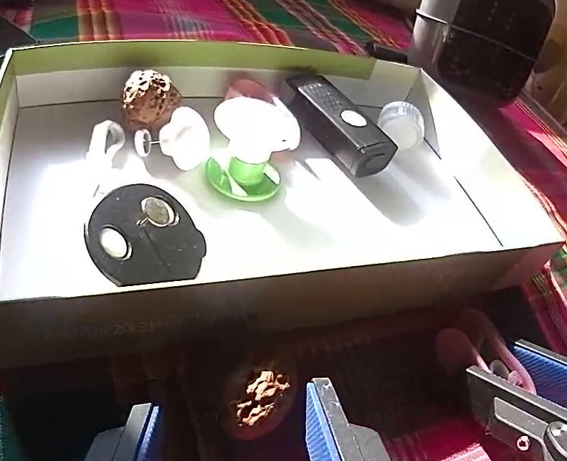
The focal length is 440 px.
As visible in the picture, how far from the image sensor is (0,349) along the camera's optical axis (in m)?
0.101

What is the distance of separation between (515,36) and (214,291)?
335mm

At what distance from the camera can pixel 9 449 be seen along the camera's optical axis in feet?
0.317

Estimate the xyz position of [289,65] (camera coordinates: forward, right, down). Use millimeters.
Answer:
(236, 5, -93)

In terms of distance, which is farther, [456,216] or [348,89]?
[348,89]

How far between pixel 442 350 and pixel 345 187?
0.090 metres

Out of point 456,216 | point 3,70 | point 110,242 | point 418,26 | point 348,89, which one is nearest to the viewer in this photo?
point 110,242

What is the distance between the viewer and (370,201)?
0.212m

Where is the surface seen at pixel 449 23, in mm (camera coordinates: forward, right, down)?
(295, 129, -159)

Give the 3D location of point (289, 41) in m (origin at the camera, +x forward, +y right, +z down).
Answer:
(0.328, 0.007, -0.150)

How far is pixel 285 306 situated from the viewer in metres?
0.131

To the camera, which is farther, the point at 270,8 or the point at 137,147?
the point at 270,8

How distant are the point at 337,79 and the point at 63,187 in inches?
6.63

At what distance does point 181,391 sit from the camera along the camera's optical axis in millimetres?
126

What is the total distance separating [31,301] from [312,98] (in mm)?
173

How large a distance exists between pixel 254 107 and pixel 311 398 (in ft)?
0.392

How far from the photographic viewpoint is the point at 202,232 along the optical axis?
15.8 cm

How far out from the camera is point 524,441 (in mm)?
114

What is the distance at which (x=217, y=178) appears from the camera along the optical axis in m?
0.186

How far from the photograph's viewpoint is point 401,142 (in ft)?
0.781

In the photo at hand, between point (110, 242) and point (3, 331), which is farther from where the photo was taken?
point (110, 242)

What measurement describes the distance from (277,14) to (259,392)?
0.360 metres

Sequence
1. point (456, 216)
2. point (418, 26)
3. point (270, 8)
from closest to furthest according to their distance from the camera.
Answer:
point (456, 216) → point (418, 26) → point (270, 8)
